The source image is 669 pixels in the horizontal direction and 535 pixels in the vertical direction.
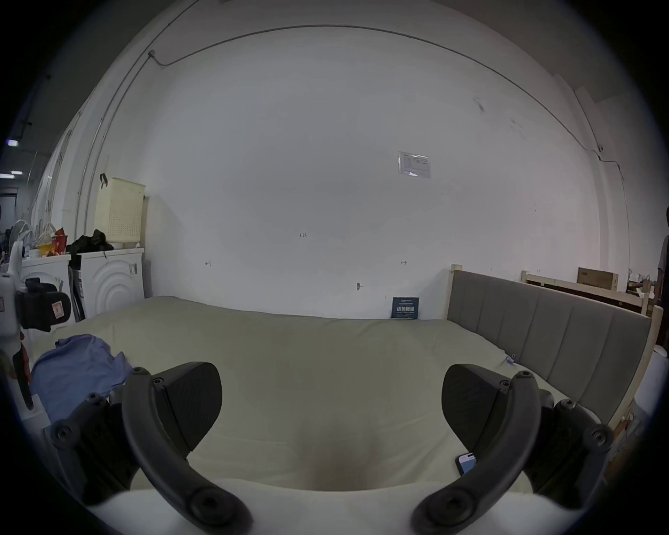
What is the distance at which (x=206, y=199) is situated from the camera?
1068 mm

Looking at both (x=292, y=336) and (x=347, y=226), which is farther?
(x=347, y=226)

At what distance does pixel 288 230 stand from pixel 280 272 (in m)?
0.25

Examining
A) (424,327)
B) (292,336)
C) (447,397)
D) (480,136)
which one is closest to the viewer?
(447,397)

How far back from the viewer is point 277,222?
3.602 feet

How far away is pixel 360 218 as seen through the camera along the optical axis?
3.633 feet

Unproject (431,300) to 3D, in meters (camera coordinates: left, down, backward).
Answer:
(-0.618, 0.206, -1.163)

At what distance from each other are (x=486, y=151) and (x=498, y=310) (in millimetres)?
1270

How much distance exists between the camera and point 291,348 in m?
0.70

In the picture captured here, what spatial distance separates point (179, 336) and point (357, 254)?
0.99m

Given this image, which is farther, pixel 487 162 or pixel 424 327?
pixel 487 162

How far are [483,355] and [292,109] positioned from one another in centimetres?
167.2

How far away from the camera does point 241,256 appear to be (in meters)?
1.11

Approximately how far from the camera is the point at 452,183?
1.09 meters

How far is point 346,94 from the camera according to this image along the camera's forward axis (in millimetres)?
1011

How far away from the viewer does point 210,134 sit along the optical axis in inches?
39.85

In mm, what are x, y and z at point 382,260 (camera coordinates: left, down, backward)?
(-278, -46, -1134)

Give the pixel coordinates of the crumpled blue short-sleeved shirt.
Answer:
(78, 369)
